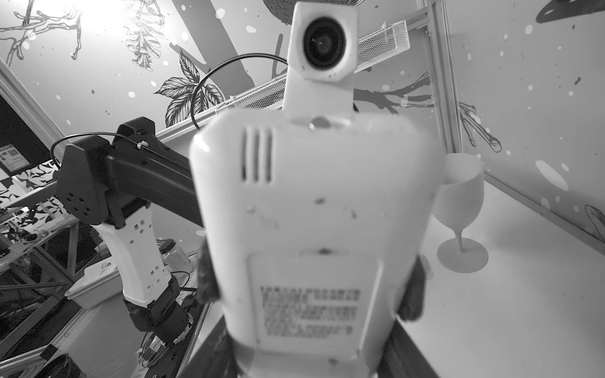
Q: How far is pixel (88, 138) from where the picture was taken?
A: 26.1 cm
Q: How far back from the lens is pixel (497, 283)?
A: 34.4 cm
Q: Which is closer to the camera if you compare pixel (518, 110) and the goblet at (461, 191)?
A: the goblet at (461, 191)
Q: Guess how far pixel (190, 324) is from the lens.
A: 53.4 cm
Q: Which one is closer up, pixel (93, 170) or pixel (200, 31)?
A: pixel (93, 170)
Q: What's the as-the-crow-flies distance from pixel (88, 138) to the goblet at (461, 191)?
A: 45.3 cm
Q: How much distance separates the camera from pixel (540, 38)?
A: 34.3 cm
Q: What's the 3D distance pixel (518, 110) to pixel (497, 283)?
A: 30.5 cm
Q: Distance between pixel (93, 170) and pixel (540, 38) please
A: 63.2 cm
